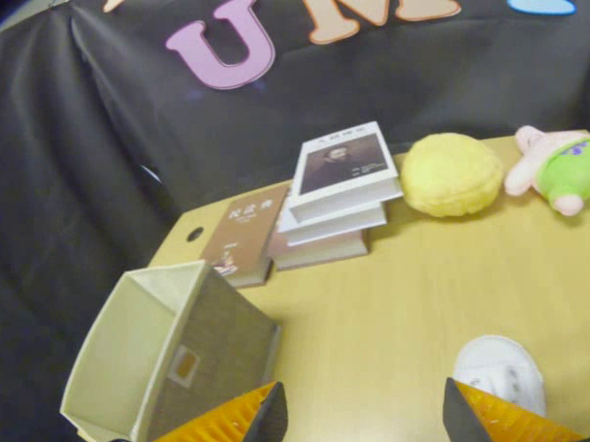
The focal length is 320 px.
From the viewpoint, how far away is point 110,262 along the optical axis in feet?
2.98

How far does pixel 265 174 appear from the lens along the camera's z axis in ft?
3.44

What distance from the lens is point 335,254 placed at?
20.03 inches

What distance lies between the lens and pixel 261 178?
106.4cm

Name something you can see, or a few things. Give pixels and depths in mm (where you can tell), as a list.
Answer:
- pink-and-green plush toy (570, 169): 330 mm
- wooden table (564, 295): 269 mm
- white shoe (500, 371)
- brown book (244, 236): 633 mm
- yellow round plush (450, 173): 426 mm
- storage box (166, 348): 266 mm

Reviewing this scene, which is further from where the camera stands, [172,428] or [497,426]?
[172,428]

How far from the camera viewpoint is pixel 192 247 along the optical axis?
828 mm

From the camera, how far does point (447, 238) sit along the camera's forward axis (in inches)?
17.20

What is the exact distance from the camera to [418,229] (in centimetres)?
48.1

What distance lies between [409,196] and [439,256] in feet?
0.40

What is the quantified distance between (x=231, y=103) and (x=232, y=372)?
2.780 feet

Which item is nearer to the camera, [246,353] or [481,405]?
[481,405]

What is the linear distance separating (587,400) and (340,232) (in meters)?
0.43

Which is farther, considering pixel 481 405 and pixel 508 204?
pixel 508 204

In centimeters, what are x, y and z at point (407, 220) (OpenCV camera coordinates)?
(18.6, -0.4, 51.1)

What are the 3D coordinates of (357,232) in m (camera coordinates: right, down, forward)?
(0.096, 0.019, 0.485)

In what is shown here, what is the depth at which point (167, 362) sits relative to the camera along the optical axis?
0.26 metres

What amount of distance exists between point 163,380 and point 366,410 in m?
0.22
